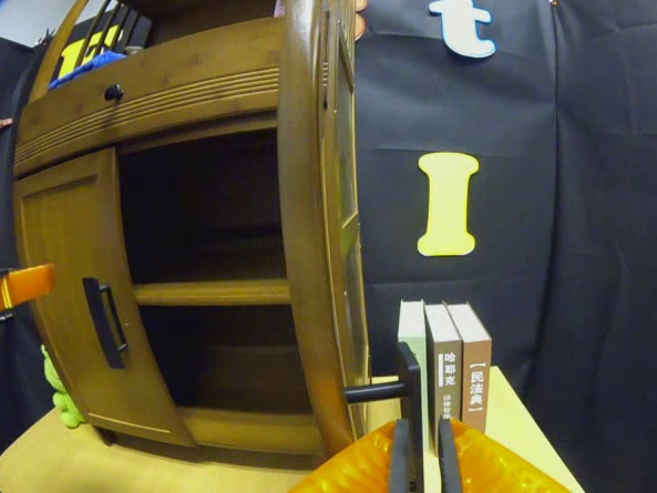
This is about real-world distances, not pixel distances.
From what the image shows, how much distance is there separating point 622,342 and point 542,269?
1.230ft

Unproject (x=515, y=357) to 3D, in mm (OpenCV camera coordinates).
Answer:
(609, 424, 1009)

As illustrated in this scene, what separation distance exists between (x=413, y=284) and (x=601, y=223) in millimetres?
574

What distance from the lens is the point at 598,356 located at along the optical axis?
739mm

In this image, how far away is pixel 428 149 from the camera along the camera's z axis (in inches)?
36.10

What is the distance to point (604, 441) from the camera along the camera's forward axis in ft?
2.126

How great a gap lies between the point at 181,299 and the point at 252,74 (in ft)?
1.051

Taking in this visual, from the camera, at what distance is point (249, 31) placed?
1.188ft

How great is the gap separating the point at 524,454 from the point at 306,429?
391 mm

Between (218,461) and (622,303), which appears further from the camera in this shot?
(622,303)

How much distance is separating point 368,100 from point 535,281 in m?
0.804

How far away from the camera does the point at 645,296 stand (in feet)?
1.961

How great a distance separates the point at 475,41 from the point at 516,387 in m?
1.323

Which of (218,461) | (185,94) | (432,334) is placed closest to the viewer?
(185,94)

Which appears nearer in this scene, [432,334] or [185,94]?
[185,94]

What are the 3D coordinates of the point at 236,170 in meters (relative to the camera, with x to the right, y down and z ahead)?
(-0.219, -0.198, 0.790)

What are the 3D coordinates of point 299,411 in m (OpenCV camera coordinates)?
(-0.066, 0.327, 0.570)

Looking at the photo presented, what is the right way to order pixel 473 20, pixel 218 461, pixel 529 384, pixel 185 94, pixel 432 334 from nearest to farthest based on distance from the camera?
pixel 185 94, pixel 432 334, pixel 218 461, pixel 473 20, pixel 529 384

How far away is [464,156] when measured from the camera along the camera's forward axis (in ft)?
2.998

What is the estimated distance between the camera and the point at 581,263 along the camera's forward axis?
828mm

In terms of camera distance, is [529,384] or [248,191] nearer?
[248,191]

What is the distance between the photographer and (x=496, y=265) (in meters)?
0.963

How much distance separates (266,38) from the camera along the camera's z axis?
1.183ft
